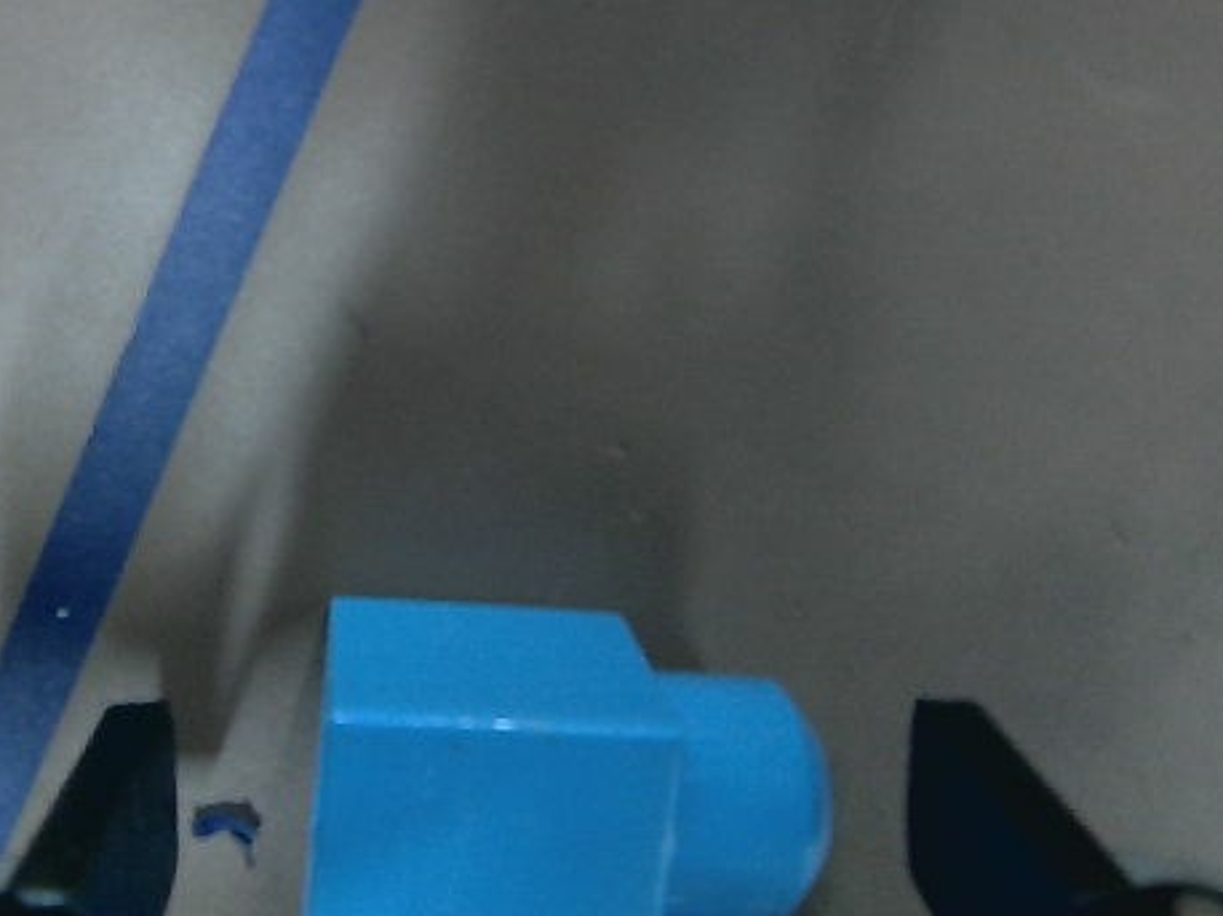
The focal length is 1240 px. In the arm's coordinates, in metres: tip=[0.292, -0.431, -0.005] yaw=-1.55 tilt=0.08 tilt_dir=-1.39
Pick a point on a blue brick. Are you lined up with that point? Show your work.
Blue brick: at (516, 767)
Going straight down, the gripper lands at: (551, 724)
Error right in the image ≈ -0.009 m
Error up in the image ≈ 0.010 m, ignoring height (the point only appears below the landing spot because of the viewpoint)
Image right, in the arm's axes = (cos(yaw), sin(yaw)) = (cos(-1.55), sin(-1.55)) = (0.021, -1.000)
Image up, in the arm's axes = (-sin(yaw), cos(yaw)) = (1.000, 0.021)
Move = error right × image right + error up × image up = -0.009 × (0.021, -1.000) + 0.010 × (1.000, 0.021) = (0.010, 0.009) m
Target = tip + move = (0.292, -0.431) + (0.010, 0.009) = (0.302, -0.422) m
Length of the move = √(0.010² + 0.009²) = 0.013 m
Lined up (within 0.02 m)? 0.013 < 0.02, so yes
